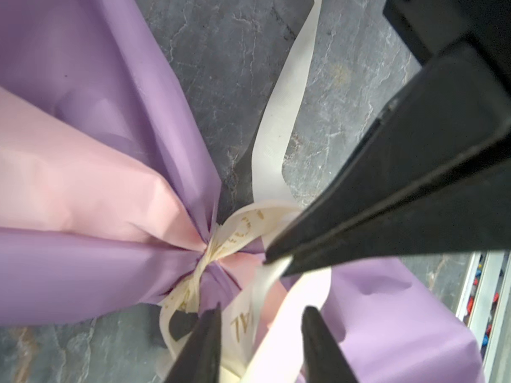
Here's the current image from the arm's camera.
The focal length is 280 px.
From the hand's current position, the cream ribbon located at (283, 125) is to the right.
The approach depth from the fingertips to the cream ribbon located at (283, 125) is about 5.5 inches.
